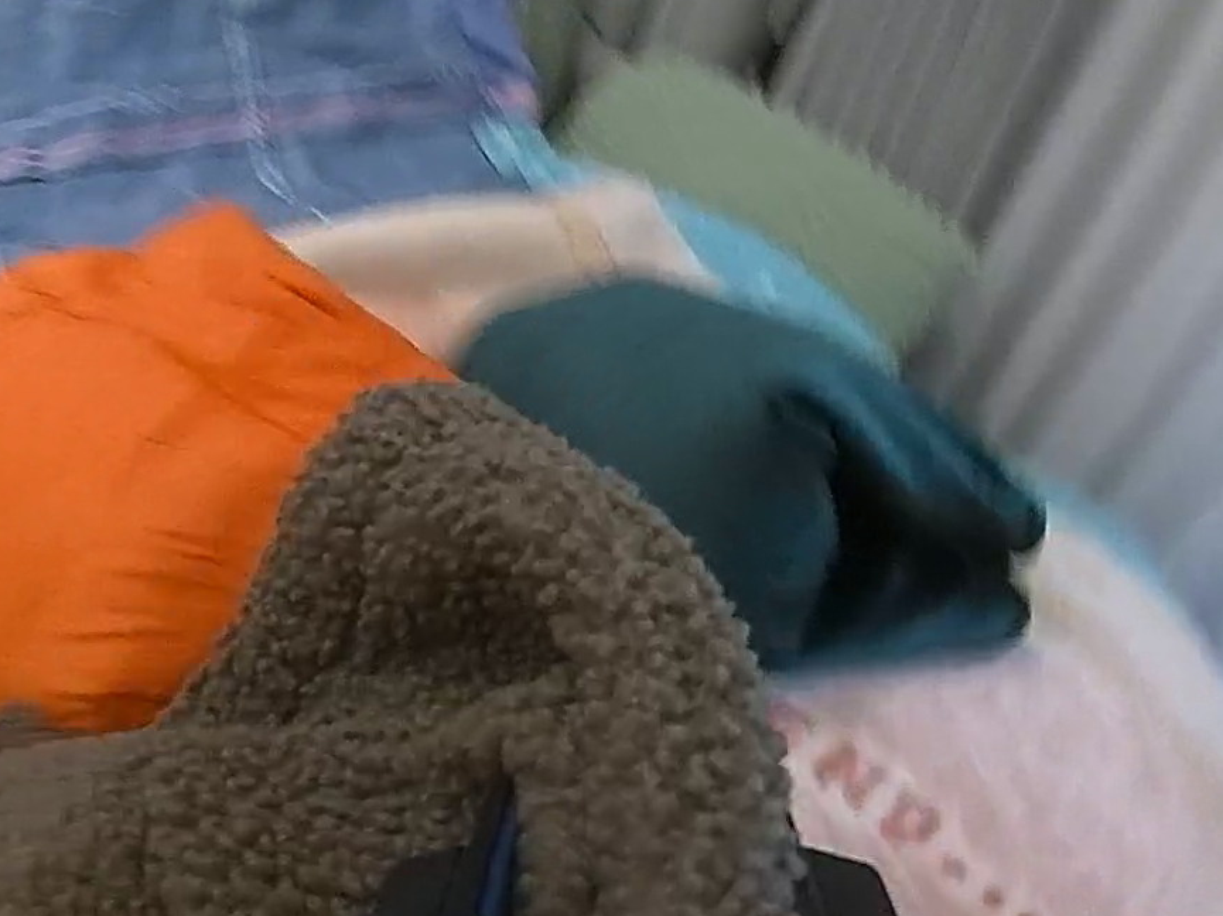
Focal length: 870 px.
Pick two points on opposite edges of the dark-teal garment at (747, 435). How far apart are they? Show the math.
Actual span ≈ 27.6 cm
Opposite edges: (594, 288), (972, 652)
Span in the image = √((972 - 594)² + (652 - 288)²) = 525 px
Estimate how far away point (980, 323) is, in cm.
101.6
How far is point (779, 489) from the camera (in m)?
0.34
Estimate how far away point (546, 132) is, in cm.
109.6
